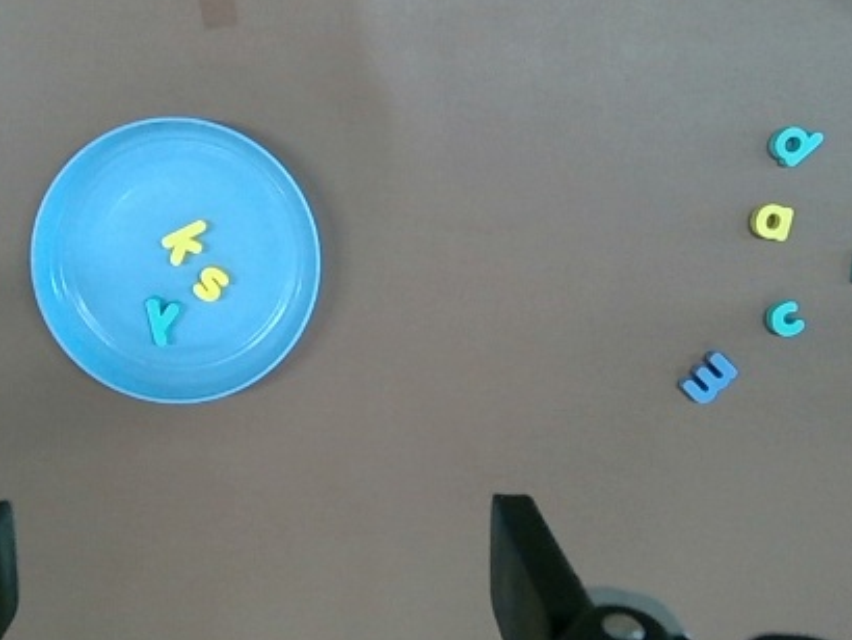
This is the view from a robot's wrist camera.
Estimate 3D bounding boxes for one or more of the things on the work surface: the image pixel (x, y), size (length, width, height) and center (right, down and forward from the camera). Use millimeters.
blue plate: [175, 260]; [194, 192, 21]; [-172, -40, 545] mm

